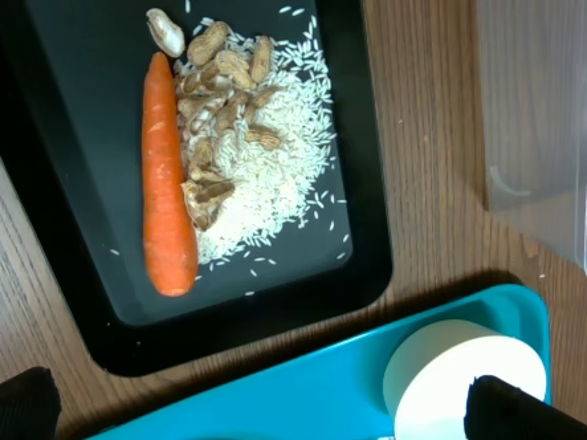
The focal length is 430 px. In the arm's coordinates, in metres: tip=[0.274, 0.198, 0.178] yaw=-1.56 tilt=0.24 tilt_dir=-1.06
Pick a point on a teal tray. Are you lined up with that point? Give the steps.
Teal tray: at (302, 410)
Where the gripper would land: (201, 206)
Offset right in the picture ≈ 0.075 m
Offset up in the picture ≈ -0.177 m
Picture right, in the arm's axes = (cos(yaw), sin(yaw)) = (cos(-1.56), sin(-1.56)) = (0.011, -1.000)
Picture up, in the arm's axes = (-sin(yaw), cos(yaw)) = (1.000, 0.011)
Move = offset right × picture right + offset up × picture up = 0.075 × (0.011, -1.000) + (-0.177) × (1.000, 0.011) = (-0.176, -0.077) m
Target = tip + move = (0.274, 0.198) + (-0.176, -0.077) = (0.098, 0.121) m
Distance to move = √((-0.176)² + (-0.077)²) = 0.192 m
Lined up (within 0.02 m)? 0.192 ≥ 0.02, so no
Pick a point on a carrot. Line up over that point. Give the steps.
Carrot: at (170, 232)
Where the gripper would land: (201, 206)
Offset right in the picture ≈ -0.018 m
Offset up in the picture ≈ -0.014 m
Picture right, in the arm's axes = (cos(yaw), sin(yaw)) = (cos(-1.56), sin(-1.56)) = (0.011, -1.000)
Picture up, in the arm's axes = (-sin(yaw), cos(yaw)) = (1.000, 0.011)
Move = offset right × picture right + offset up × picture up = -0.018 × (0.011, -1.000) + (-0.014) × (1.000, 0.011) = (-0.014, 0.018) m
Target = tip + move = (0.274, 0.198) + (-0.014, 0.018) = (0.260, 0.216) m
Distance to move = √((-0.014)² + 0.018²) = 0.023 m
Lined up to begin with (within 0.02 m)? 0.023 ≥ 0.02, so no
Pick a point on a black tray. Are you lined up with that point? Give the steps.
Black tray: at (52, 55)
Where the gripper would land: (201, 206)
Offset right in the picture ≈ -0.073 m
Offset up in the picture ≈ 0.080 m
Picture right, in the arm's axes = (cos(yaw), sin(yaw)) = (cos(-1.56), sin(-1.56)) = (0.011, -1.000)
Picture up, in the arm's axes = (-sin(yaw), cos(yaw)) = (1.000, 0.011)
Move = offset right × picture right + offset up × picture up = -0.073 × (0.011, -1.000) + 0.080 × (1.000, 0.011) = (0.079, 0.074) m
Target = tip + move = (0.274, 0.198) + (0.079, 0.074) = (0.353, 0.272) m
Distance to move = √(0.079² + 0.074²) = 0.108 m
Lined up (within 0.02 m)? 0.108 ≥ 0.02, so no
